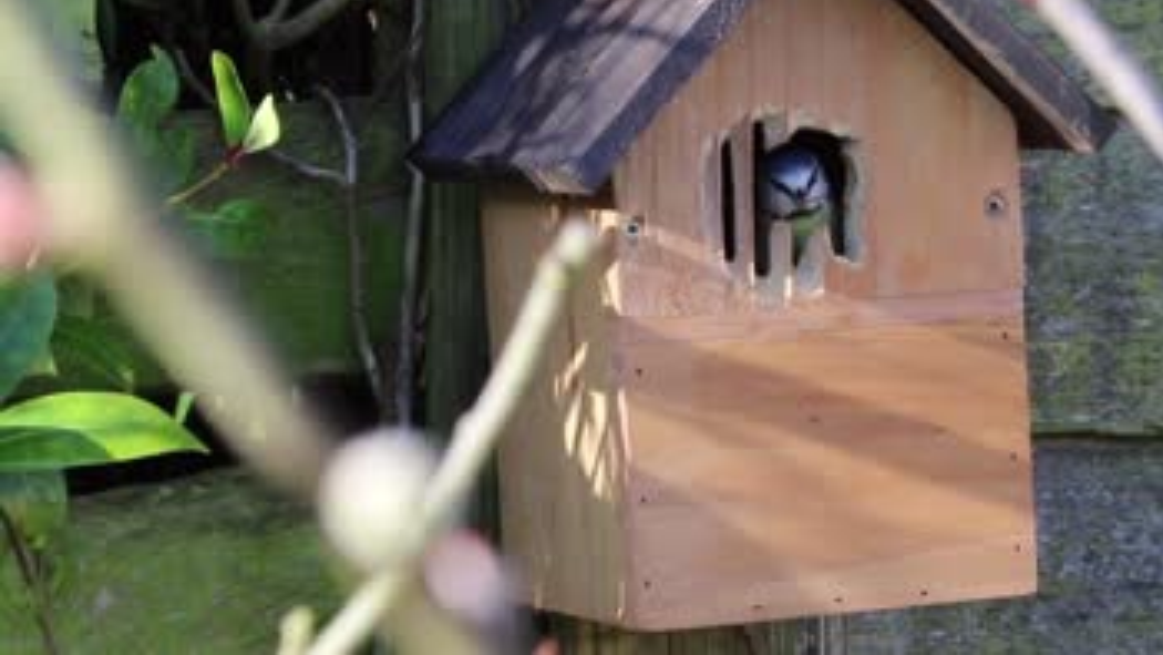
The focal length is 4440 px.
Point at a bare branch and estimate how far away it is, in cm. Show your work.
Pixel: (357, 251)
Endpoints: (327, 88), (387, 417)
Size in the image = √((387 − 327)² + (417 − 88)²) = 334 px
True size ≈ 10.9 cm
Distance = focal length × true size / size in the image = 4440 × 10.9 / 334 = 144.9 cm
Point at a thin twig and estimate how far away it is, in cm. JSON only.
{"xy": [413, 201], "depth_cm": 144.3}
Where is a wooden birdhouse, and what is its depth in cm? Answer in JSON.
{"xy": [762, 241], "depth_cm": 135.7}
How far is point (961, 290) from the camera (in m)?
1.38
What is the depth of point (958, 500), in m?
1.38
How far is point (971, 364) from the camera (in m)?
1.38
